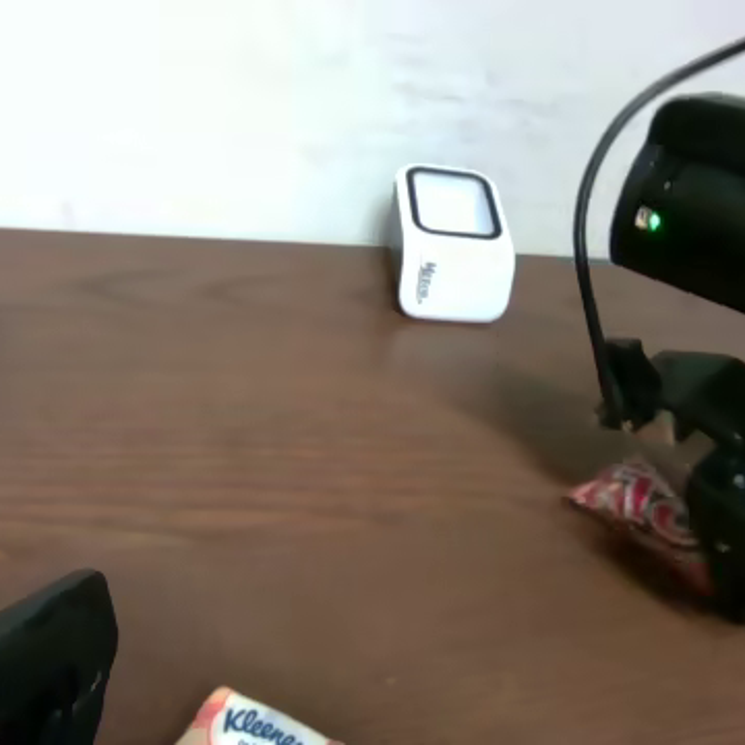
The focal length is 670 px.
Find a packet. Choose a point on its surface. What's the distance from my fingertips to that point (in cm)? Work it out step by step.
Where the fingertips would meet: at (422, 611), depth: about 9.5 cm
Packet: at (626, 503), depth: about 36.0 cm
Forward = object depth - fingertip depth = 36.0 - 9.5 = 26.5 cm
Right of the fingertips: about 10.6 cm
Down from the fingertips: about 3.6 cm
Straight-line distance = sqrt(forward^2 + right^2 + down^2) = sqrt(26.5^2 + 10.6^2 + 3.6^2) = 28.8 cm
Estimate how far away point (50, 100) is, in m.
0.491
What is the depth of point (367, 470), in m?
0.369
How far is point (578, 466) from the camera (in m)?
0.408
